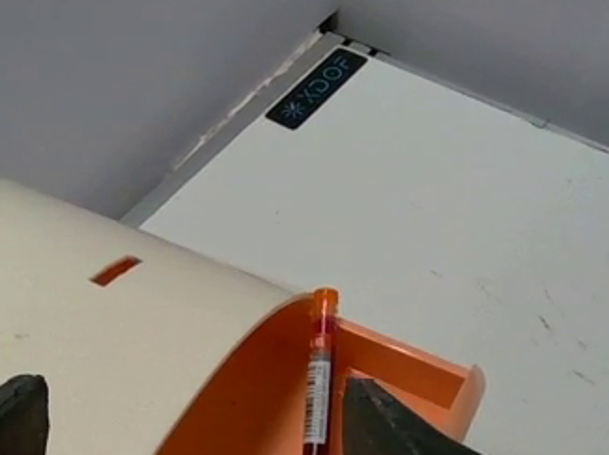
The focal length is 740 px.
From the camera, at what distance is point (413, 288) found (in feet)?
1.746

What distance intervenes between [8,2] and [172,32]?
15.4cm

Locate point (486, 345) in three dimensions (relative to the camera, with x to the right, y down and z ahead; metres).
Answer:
(0.121, 0.080, 0.501)

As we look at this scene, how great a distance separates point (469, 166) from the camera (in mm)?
603

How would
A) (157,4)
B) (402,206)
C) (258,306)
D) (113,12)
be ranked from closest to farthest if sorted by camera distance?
(258,306), (113,12), (157,4), (402,206)

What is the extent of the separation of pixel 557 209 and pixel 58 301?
43.1 centimetres

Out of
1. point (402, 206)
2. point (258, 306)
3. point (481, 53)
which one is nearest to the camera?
point (258, 306)

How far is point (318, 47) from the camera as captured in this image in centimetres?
72.4

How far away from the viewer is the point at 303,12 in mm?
708

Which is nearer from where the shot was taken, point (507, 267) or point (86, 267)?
point (86, 267)

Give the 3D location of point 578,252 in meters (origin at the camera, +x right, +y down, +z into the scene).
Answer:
(0.193, 0.019, 0.546)

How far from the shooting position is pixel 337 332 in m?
0.277

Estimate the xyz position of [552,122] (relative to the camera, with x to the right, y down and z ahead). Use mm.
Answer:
(212, -89, 675)

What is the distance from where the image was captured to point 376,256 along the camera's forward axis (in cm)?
55.1

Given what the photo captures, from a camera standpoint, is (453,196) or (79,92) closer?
(79,92)

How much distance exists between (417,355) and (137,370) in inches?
4.25

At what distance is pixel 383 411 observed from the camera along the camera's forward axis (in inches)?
4.68

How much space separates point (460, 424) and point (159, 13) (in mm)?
405

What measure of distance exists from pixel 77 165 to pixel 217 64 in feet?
0.523

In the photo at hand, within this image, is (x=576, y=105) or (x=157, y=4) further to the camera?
(x=576, y=105)

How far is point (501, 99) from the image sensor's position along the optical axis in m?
0.697

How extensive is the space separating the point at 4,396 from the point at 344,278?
1.402 ft

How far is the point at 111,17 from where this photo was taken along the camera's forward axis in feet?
1.681
